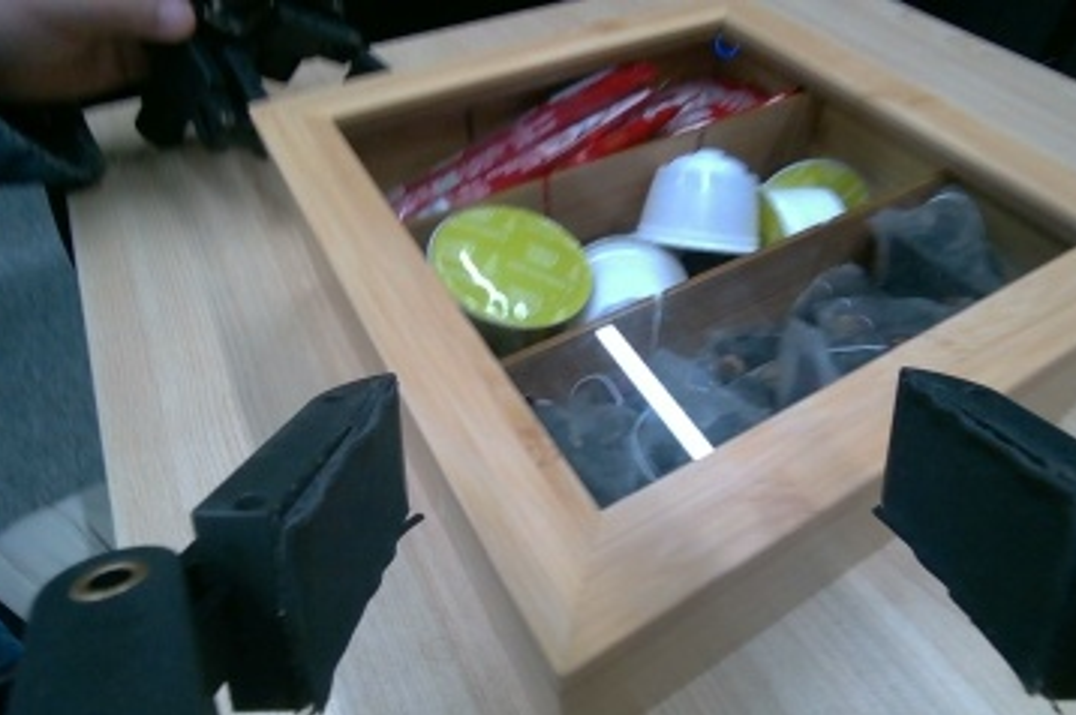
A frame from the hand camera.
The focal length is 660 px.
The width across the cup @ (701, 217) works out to 3.8cm.
